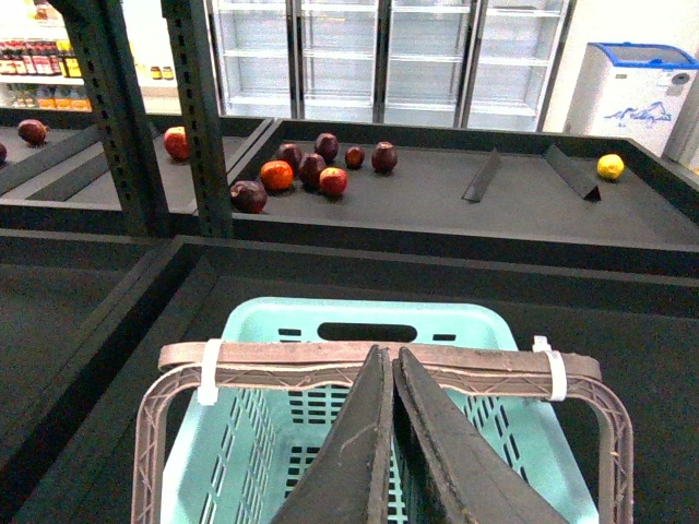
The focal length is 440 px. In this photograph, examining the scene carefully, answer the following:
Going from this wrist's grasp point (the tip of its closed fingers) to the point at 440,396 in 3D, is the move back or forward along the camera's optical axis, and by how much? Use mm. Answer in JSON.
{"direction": "back", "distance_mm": 22}

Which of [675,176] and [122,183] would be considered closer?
[122,183]

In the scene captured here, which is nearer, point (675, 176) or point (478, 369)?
point (478, 369)

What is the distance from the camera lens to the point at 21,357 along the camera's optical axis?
0.651 metres

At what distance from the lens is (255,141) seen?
1.301m

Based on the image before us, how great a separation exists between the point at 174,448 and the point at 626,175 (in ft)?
4.758

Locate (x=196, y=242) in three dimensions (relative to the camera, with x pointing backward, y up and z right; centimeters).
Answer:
(-79.4, 4.3, -27.9)

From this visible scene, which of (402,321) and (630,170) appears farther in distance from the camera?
(630,170)

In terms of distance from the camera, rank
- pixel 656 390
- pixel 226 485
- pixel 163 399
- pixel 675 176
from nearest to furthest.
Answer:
pixel 163 399
pixel 226 485
pixel 656 390
pixel 675 176

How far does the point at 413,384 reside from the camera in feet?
0.269

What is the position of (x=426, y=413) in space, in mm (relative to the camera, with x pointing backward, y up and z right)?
(-74, -25, 13)

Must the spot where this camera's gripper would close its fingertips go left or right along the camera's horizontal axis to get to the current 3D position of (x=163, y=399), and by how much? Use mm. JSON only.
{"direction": "left", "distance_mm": 113}

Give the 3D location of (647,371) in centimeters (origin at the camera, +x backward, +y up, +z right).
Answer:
(-63.7, -15.5, 44.0)

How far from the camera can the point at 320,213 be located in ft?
3.505

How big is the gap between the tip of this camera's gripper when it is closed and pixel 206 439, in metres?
0.282

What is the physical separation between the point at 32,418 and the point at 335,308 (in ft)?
1.172

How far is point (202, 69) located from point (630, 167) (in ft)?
4.208

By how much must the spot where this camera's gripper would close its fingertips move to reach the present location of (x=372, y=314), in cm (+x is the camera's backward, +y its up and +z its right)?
(-34.1, -2.8, 1.5)

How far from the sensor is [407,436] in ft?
0.262

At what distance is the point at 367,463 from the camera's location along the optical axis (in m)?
0.063

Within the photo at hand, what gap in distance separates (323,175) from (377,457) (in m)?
1.107

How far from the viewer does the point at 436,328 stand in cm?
44.9

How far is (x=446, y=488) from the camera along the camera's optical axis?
2.40 inches

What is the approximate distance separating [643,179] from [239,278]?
118.9cm

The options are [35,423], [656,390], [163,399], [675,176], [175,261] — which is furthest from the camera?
[675,176]

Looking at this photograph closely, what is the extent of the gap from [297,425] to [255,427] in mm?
96

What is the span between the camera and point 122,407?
1.790 feet
